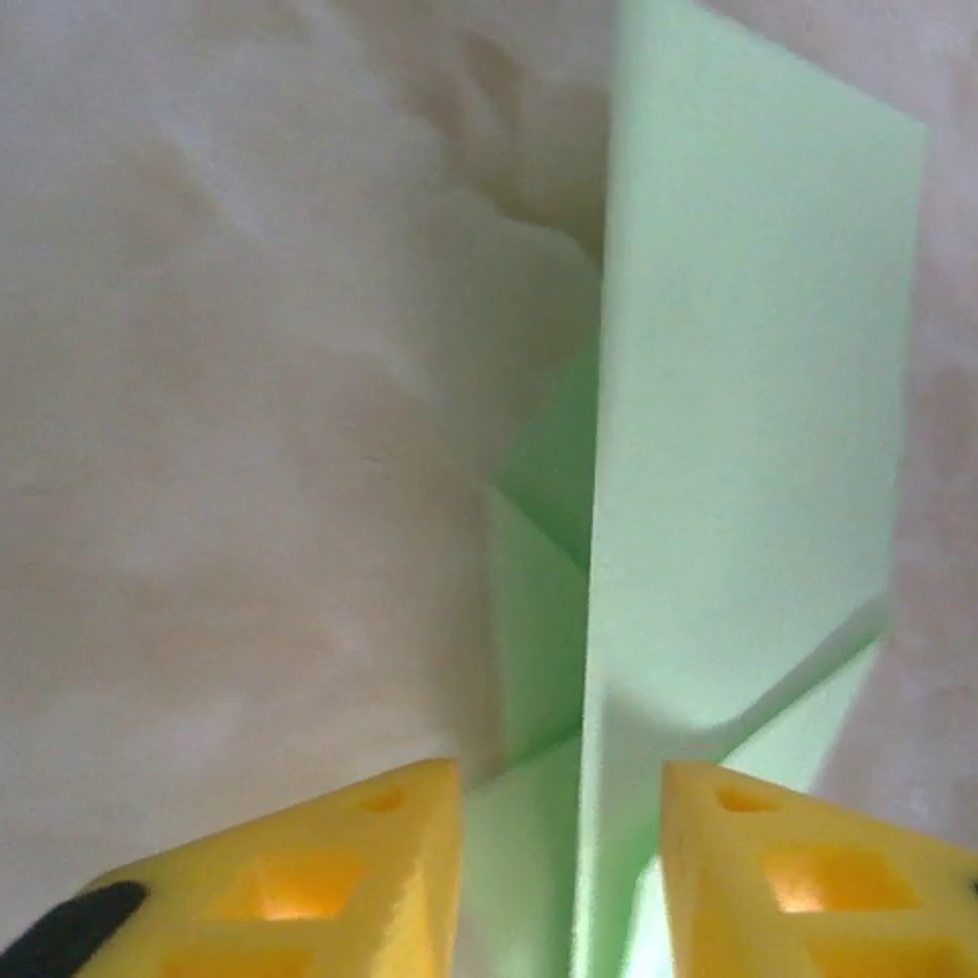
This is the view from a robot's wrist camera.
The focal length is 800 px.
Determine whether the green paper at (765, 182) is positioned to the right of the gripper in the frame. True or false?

true

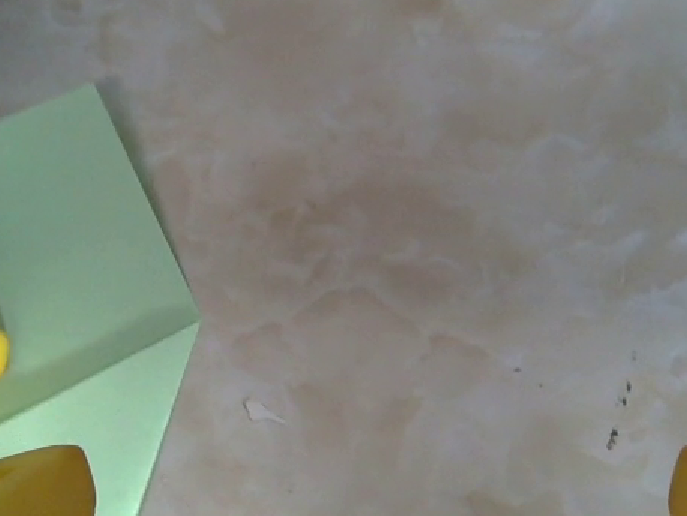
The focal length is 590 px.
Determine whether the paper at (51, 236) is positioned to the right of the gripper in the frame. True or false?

false

